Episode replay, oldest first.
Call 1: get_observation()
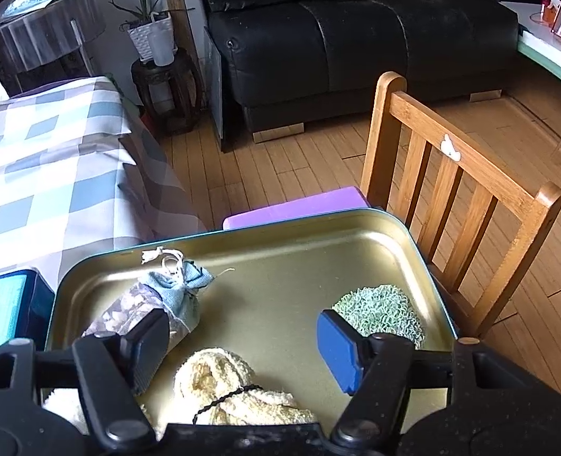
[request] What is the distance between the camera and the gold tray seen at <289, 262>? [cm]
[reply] 32.8
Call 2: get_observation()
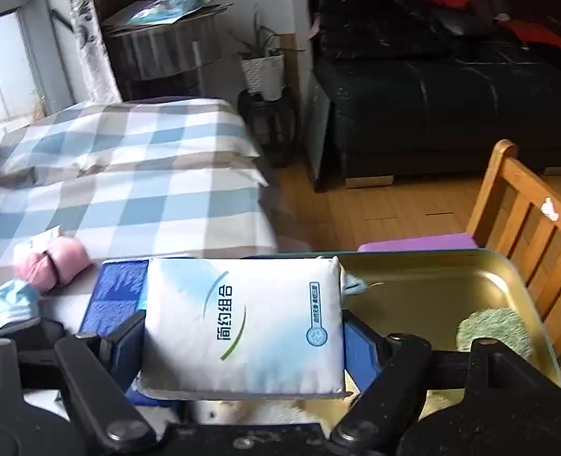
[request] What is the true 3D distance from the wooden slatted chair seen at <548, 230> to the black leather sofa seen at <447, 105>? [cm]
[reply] 71.6
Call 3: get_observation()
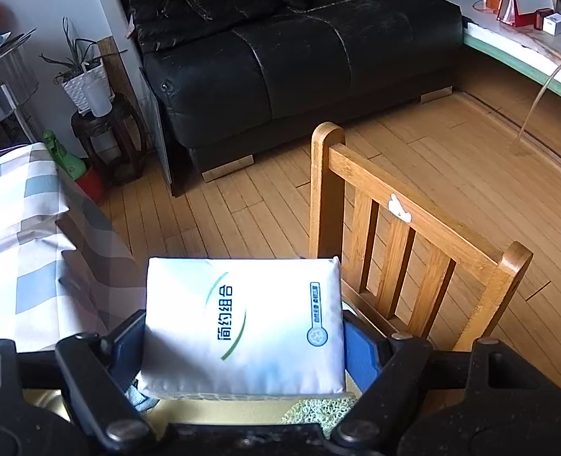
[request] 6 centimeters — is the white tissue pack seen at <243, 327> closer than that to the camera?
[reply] no
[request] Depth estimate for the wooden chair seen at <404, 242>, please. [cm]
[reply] 32.6
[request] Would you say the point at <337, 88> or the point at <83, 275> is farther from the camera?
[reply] point at <337, 88>
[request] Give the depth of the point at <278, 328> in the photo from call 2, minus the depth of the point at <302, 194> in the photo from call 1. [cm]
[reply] -83.8
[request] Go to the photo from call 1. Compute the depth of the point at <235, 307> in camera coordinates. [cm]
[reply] 30.3
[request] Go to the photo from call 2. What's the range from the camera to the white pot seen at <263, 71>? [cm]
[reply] 110.4
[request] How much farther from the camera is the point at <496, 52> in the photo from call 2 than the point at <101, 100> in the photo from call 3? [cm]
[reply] 23.6
